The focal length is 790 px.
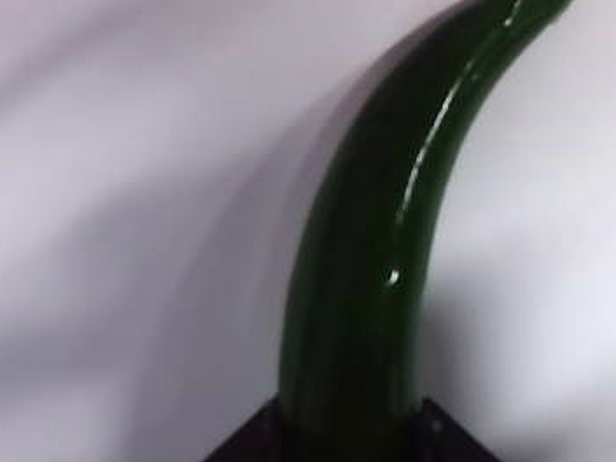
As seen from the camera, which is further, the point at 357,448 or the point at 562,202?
the point at 562,202

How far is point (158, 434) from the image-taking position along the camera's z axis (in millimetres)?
150

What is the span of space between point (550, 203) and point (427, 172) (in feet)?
0.105

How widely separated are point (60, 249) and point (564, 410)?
0.327 ft

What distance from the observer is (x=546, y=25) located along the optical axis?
0.142 metres

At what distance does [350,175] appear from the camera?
129mm

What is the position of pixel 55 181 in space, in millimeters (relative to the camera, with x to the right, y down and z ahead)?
(-47, -9, 150)

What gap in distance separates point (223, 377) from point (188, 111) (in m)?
0.050

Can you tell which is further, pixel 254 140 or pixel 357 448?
pixel 254 140

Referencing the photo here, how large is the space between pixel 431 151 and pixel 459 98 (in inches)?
0.42

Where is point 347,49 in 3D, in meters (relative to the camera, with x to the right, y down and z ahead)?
(0.007, -0.033, 0.146)

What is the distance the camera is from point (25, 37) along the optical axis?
5.91 inches

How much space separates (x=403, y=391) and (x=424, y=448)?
0.014 meters

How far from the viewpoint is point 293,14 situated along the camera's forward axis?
0.483ft

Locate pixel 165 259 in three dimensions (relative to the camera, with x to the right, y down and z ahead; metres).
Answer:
(-0.026, 0.005, 0.149)

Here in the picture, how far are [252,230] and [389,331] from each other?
3.7cm

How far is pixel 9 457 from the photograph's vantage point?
0.152m

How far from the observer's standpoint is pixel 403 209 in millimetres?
126

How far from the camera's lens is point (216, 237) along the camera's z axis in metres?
0.148

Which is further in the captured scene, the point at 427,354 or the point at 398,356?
the point at 427,354

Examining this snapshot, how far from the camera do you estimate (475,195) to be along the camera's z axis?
0.482ft
